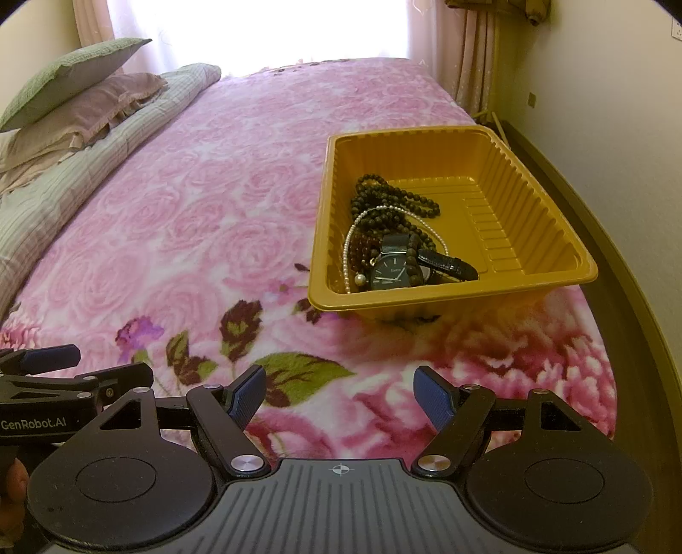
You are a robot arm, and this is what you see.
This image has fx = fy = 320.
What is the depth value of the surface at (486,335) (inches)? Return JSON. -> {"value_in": 9.1}
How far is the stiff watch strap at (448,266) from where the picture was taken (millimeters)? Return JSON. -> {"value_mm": 231}
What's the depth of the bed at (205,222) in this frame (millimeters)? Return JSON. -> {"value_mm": 376}
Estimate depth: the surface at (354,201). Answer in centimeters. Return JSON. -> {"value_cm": 32.1}
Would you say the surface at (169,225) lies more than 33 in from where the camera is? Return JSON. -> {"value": false}
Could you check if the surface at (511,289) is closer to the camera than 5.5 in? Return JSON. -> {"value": false}
